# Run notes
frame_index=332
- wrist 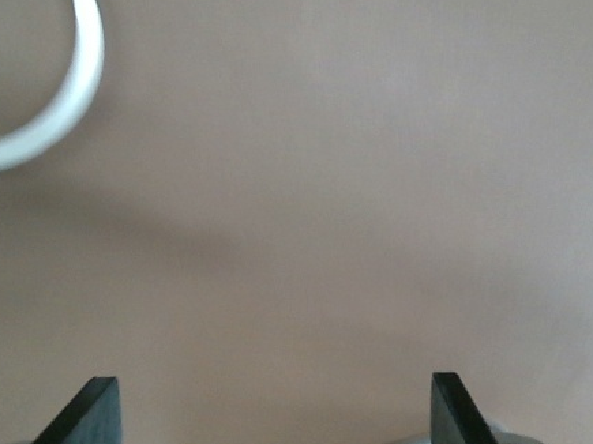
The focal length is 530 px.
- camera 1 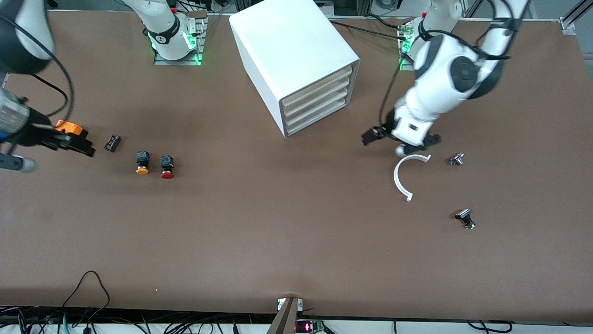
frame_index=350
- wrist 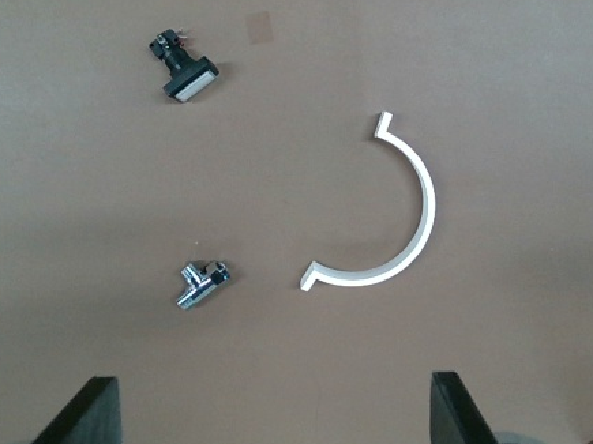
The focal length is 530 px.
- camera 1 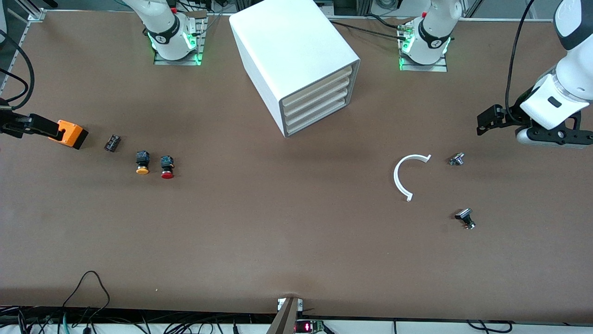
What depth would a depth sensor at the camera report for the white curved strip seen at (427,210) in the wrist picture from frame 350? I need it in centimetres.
52.2

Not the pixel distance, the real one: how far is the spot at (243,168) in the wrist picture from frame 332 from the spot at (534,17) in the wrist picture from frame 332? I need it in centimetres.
23.9

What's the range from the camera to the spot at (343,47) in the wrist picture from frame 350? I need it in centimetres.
50.7

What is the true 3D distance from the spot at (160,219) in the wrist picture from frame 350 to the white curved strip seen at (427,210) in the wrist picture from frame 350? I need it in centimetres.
26.9

